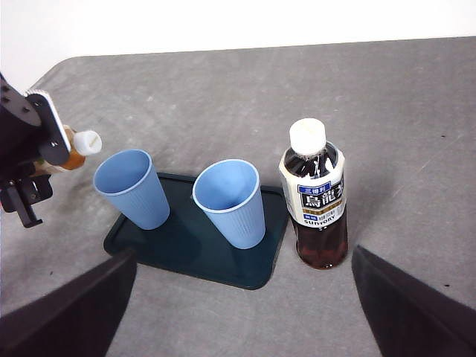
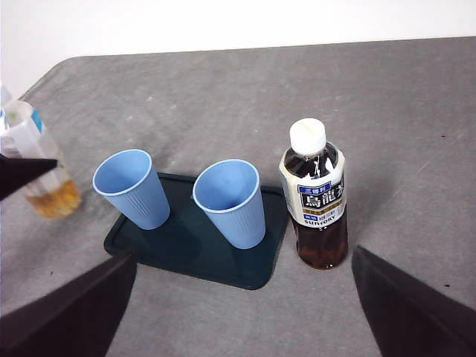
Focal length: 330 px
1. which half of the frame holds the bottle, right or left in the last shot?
right
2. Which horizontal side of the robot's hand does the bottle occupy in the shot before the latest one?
right
